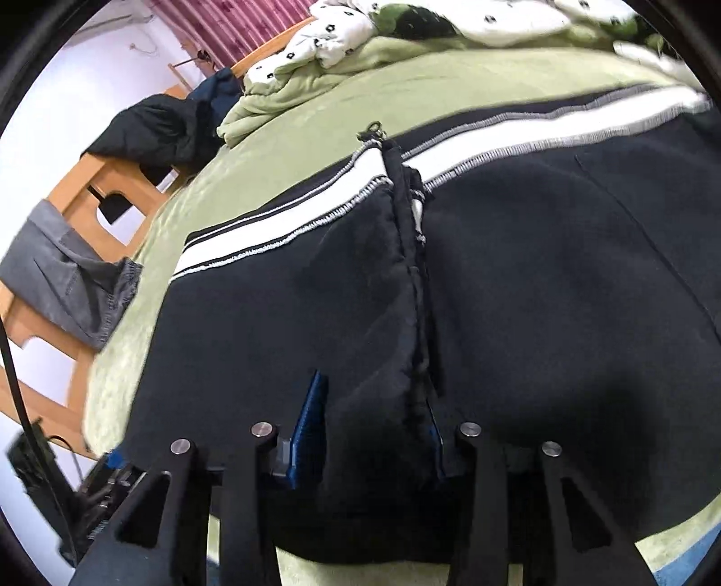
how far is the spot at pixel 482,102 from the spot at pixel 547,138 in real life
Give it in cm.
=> Around 14.1 cm, point to point.
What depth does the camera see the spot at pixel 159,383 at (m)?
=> 0.178 m.
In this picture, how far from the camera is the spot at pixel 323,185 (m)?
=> Maybe 0.191 m.
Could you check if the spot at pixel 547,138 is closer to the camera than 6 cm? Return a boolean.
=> False
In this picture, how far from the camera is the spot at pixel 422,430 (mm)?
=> Roughly 82 mm.
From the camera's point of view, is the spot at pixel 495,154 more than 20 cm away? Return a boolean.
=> False
